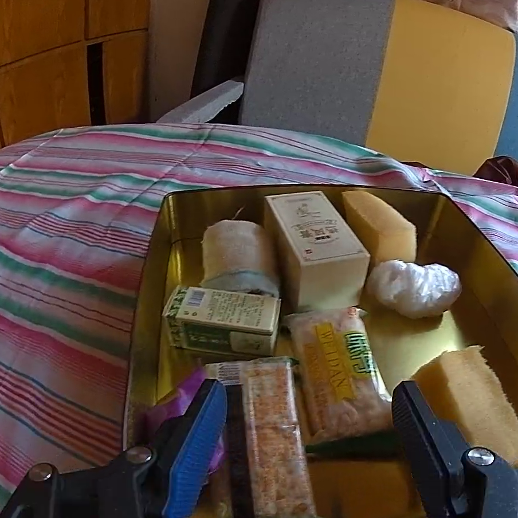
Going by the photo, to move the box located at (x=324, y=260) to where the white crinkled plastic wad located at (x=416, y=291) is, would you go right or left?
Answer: right
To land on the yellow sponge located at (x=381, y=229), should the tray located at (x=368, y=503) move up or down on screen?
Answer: up
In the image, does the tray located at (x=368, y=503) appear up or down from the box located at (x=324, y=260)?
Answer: down
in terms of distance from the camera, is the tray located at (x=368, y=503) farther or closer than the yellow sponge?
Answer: closer
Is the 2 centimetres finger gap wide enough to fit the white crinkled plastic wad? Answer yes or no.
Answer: no
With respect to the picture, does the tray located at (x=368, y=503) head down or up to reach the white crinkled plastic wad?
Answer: up
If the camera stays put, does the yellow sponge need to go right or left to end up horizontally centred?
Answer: left
